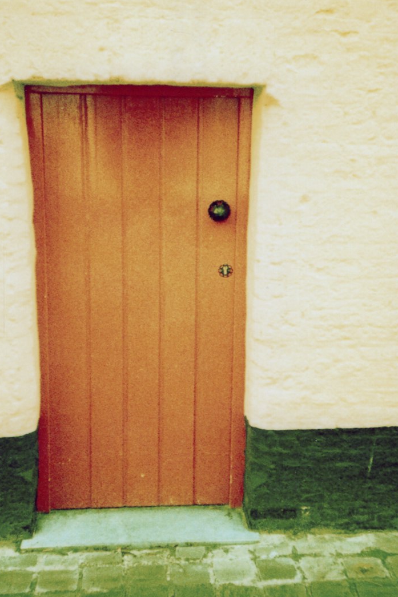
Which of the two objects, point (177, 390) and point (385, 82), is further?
point (177, 390)

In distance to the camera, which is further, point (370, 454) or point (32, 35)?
point (370, 454)

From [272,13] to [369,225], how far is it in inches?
43.9

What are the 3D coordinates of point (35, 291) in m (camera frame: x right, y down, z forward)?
(-0.85, -0.04, 2.84)

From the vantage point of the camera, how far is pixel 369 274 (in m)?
2.82

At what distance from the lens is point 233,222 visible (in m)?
2.89

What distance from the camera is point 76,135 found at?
2704 mm

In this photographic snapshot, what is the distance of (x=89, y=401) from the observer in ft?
9.96

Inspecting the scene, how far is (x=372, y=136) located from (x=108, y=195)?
1341 mm

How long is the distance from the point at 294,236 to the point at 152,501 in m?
1.72

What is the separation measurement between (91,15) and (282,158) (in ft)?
3.58

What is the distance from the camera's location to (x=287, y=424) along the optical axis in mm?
2971

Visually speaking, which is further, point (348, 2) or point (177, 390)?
point (177, 390)

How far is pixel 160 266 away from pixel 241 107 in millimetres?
916

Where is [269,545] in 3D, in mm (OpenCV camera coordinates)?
(371, 1310, 2987)

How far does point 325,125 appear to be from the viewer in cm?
262

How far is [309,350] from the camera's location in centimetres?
288

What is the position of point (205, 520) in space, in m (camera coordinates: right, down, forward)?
(0.04, 1.24, 3.13)

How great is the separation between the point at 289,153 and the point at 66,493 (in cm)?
222

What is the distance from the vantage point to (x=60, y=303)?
2897 mm

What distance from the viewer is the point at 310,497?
10.1 ft
